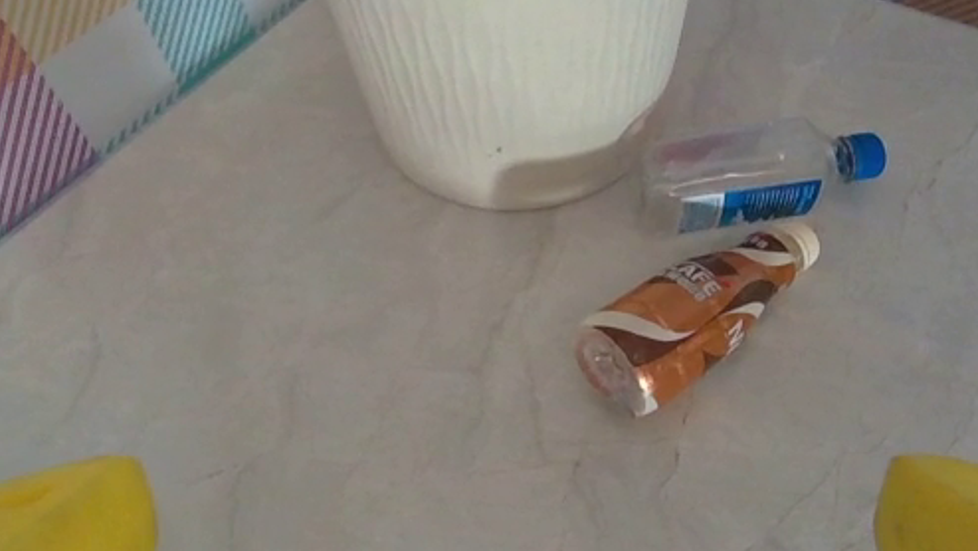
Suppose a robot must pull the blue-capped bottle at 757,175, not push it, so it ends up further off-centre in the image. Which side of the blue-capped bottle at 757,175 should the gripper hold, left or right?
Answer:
right
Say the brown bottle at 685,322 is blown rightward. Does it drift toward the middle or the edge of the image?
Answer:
the edge
